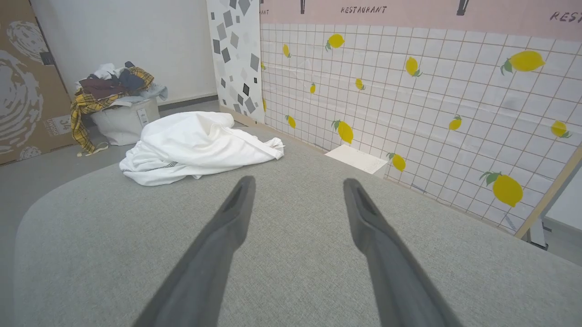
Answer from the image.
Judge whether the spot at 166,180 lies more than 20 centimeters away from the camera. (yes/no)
Yes

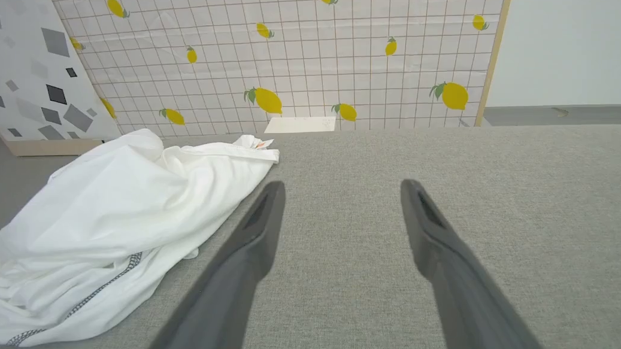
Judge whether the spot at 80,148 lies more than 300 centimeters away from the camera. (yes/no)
No

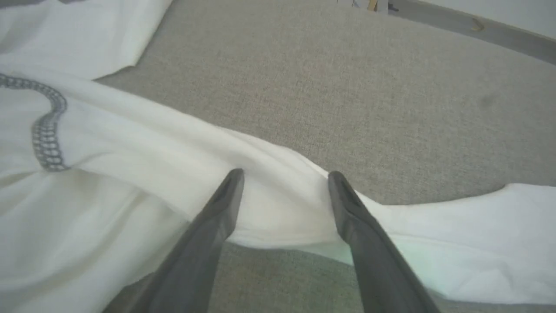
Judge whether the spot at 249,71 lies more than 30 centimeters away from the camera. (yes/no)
No

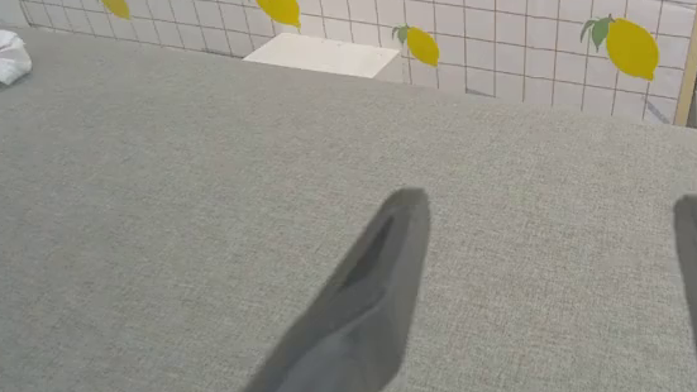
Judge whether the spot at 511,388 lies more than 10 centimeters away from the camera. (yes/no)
Yes

